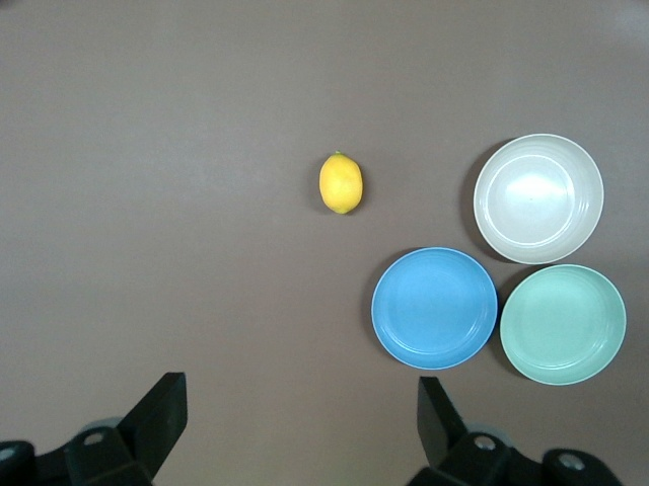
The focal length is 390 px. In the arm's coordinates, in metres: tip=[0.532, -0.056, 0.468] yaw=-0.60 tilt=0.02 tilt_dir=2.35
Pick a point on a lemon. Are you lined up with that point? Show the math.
Lemon: pixel (341, 179)
Going straight down, the gripper lands at: (326, 260)
Error right in the image ≈ 0.025 m
Error up in the image ≈ 0.125 m
Image right, in the arm's axes = (cos(yaw), sin(yaw)) = (cos(-0.60), sin(-0.60)) = (0.825, -0.565)
Image up, in the arm's axes = (-sin(yaw), cos(yaw)) = (0.565, 0.825)
Move = error right × image right + error up × image up = 0.025 × (0.825, -0.565) + 0.125 × (0.565, 0.825) = (0.091, 0.089) m
Goal = tip + move = (0.532, -0.056) + (0.091, 0.089) = (0.623, 0.033) m
Length of the move = √(0.091² + 0.089²) = 0.127 m
Lined up (within 0.02 m)? 0.127 ≥ 0.02, so no
